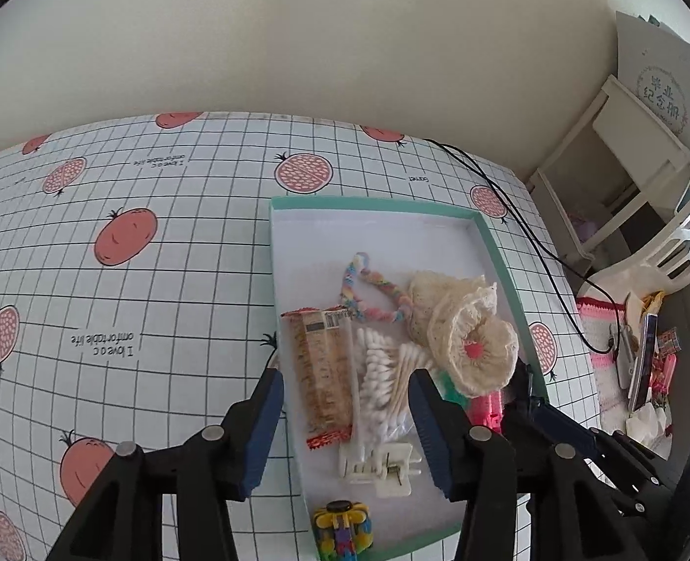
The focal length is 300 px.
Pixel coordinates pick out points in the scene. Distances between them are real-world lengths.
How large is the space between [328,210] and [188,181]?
15.4 cm

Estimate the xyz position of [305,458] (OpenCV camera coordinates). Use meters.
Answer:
(-0.028, 0.124, 0.184)

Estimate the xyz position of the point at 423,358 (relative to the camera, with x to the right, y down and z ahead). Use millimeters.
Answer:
(55, 54, 201)

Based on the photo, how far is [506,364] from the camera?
0.20 meters

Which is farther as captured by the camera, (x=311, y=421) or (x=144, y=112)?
(x=144, y=112)

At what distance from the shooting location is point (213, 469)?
6.1 centimetres

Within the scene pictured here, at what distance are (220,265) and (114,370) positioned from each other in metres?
0.13

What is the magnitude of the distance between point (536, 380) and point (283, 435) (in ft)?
0.76

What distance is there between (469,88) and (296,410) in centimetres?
49.6

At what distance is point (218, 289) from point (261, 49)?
0.34m

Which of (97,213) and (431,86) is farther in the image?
(431,86)

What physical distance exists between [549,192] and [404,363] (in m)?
0.50

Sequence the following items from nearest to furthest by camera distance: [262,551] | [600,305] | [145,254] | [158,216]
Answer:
[262,551]
[145,254]
[158,216]
[600,305]

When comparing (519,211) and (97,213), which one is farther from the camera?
(519,211)

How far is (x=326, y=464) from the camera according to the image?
184 millimetres

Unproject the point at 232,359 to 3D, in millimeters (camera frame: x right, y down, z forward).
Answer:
(-84, 57, 207)

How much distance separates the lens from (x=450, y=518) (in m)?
0.18

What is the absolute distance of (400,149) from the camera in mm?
388

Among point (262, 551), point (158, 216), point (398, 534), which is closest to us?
point (262, 551)

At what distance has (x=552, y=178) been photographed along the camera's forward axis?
487mm

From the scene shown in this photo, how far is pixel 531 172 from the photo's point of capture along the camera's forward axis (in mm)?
512

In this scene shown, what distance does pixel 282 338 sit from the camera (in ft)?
0.73

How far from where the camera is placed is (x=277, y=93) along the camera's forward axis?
386 mm
